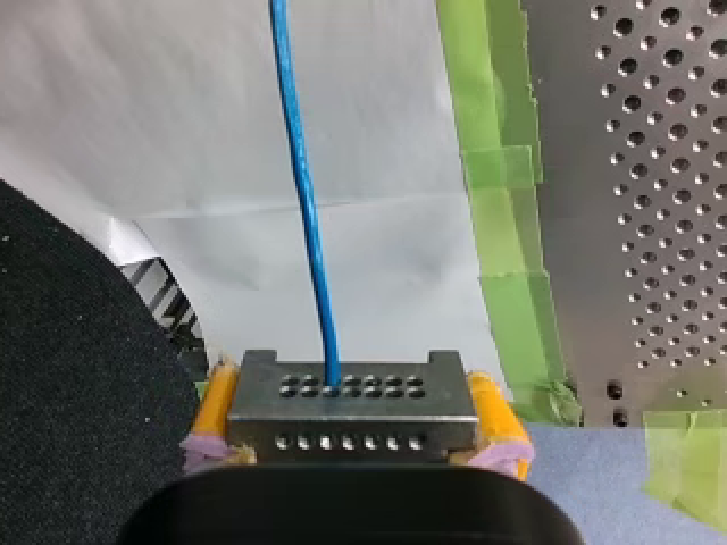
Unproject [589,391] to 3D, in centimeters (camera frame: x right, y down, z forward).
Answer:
(16.2, 8.6, 49.4)

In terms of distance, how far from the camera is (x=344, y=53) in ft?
1.244

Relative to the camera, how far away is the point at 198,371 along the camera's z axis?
62.0 cm

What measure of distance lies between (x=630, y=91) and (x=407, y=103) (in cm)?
11.5

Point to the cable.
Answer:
(303, 171)

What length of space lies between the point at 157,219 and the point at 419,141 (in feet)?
0.755

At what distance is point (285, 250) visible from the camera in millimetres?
496

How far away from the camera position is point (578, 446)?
65.2 centimetres

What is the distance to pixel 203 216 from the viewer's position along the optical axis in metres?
0.508

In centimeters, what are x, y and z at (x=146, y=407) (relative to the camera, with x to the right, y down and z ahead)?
(-17.9, 11.1, 55.7)

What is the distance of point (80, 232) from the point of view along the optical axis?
53.9cm

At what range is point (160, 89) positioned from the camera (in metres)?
0.435

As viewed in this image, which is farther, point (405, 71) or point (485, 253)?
point (485, 253)

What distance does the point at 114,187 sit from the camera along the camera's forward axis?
50.9cm

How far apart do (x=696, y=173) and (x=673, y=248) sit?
5.0 centimetres

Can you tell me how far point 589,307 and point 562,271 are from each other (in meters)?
0.034

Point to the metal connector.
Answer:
[348, 403]

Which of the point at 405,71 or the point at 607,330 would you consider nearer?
the point at 405,71

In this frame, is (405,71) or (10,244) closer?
(405,71)
